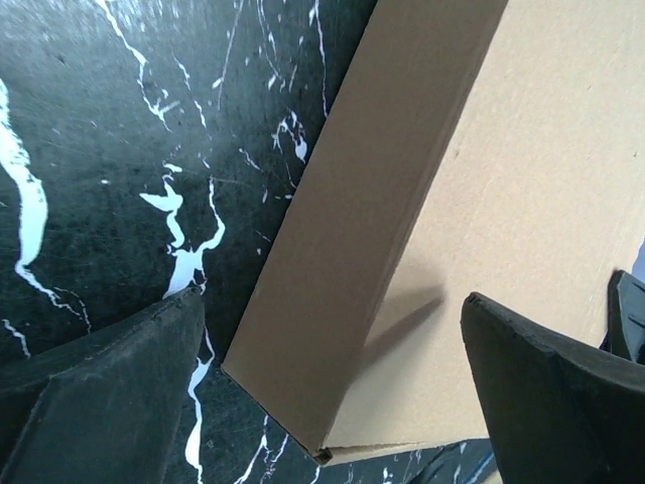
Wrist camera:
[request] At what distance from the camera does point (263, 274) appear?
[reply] 0.173 metres
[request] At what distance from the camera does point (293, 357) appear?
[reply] 0.148 metres
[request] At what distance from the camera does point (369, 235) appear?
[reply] 0.140 metres
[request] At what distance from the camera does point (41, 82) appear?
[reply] 0.111 metres
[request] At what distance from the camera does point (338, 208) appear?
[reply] 0.153 metres
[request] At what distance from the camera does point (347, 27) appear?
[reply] 0.170 metres
